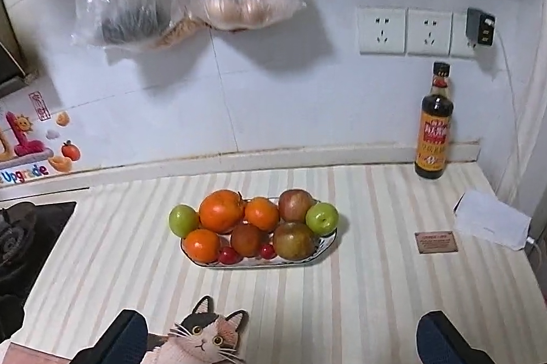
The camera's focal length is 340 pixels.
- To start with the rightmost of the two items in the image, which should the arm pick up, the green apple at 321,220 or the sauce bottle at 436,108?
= the sauce bottle
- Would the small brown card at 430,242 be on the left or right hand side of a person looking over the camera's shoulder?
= right
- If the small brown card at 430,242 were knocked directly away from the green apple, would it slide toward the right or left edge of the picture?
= right
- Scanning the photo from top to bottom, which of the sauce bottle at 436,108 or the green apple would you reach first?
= the sauce bottle
